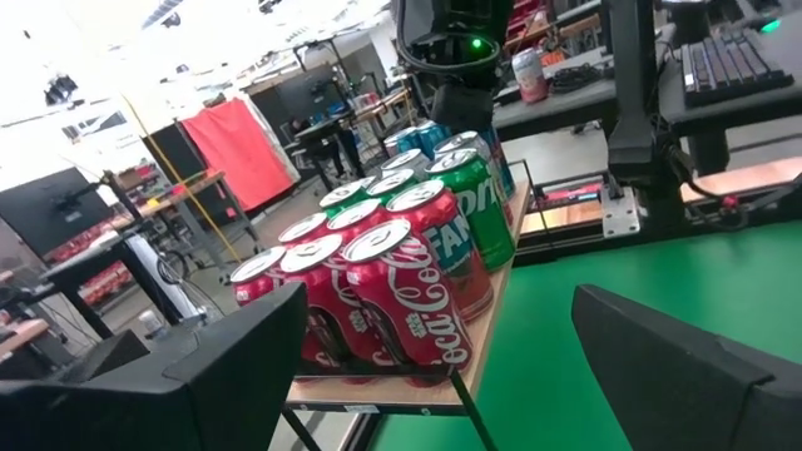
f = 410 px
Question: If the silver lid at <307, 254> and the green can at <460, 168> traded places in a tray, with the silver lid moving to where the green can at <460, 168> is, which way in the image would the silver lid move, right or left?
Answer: right

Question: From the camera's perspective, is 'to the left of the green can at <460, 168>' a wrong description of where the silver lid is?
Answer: no

